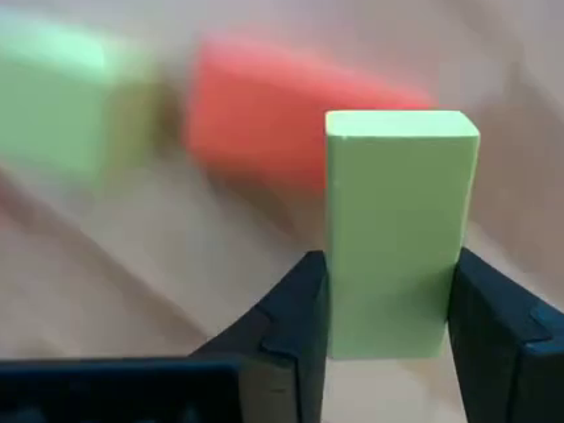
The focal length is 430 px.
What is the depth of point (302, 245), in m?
0.137
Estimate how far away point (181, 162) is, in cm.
13.0
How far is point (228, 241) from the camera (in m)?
0.137
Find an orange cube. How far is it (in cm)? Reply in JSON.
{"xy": [268, 90], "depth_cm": 10.9}
